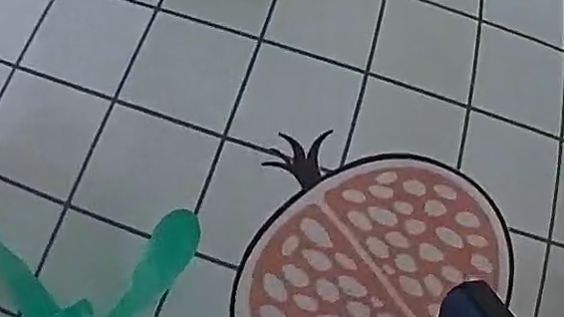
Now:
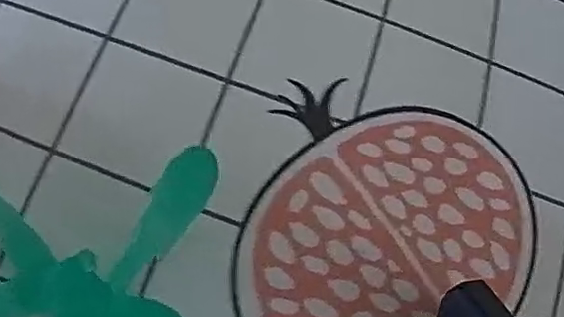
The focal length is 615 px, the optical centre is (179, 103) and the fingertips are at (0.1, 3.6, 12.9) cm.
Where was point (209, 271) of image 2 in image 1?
[210, 309]
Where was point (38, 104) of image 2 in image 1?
[52, 163]
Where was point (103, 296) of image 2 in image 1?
out of view
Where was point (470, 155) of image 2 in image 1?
[449, 196]
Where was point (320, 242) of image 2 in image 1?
[310, 282]
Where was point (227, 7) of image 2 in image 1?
[222, 67]
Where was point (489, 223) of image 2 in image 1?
[468, 259]
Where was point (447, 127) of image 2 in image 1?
[428, 171]
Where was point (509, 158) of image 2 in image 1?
[486, 198]
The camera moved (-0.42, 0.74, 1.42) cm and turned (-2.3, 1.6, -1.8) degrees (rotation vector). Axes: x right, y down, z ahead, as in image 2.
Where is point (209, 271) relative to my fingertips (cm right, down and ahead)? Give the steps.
Match in image 1: (210, 309)
Lens distortion: small
Corrected for the turn = (210, 309) rotated by (2.3, -1.6, 1.8) degrees = (187, 282)
Disparity in x = 187 − 209 = -22 px
Pixels from centre = 187 − 179 = 8 px
Depth = (focal length × move right − pixels from centre × move ahead) ÷ disparity = (615 × (-0.42) − 8 × 1.42) ÷ (-22) = (-258.3 − 11.36) ÷ (-22) = -269.66 ÷ (-22) = 12.3 cm
Right of the camera = (x − centre x) × depth ÷ focal length = (209 − 179) × 12.3 ÷ 615 = 0.6 cm
Down from the camera = (y − centre y) × depth ÷ focal length = (271 − 103) × 12.3 ÷ 615 = 3.4 cm
Offset = (right, down, depth) − fingertips = (0.6, 3.4, 12.3) − (0.1, 3.6, 12.9) = (0.5, -0.2, -0.6) cm
Between the fingers? yes
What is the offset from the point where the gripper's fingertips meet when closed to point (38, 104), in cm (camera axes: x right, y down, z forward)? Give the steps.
Match in image 1: (52, 163)
Lens distortion: small
Corrected for the turn = (52, 163) rotated by (2.3, -1.6, 1.8) degrees = (33, 134)
Disparity in y = 134 − 104 = 30 px
Pixels from centre = 134 − 103 = 31 px
Depth = (focal length × move down − pixels from centre × move ahead) ÷ disparity = (615 × 0.74 − 31 × 1.42) ÷ 30 = (455.1 − 44.02) ÷ 30 = 411.08 ÷ 30 = 13.7 cm
Right of the camera = (x − centre x) × depth ÷ focal length = (38 − 179) × 13.7 ÷ 615 = -3.1 cm
Down from the camera = (y − centre y) × depth ÷ focal length = (104 − 103) × 13.7 ÷ 615 = 0.0 cm
Offset = (right, down, depth) − fingertips = (-3.1, 0.0, 13.7) − (0.1, 3.6, 12.9) = (-3.2, -3.6, 0.8) cm
Between the fingers? no
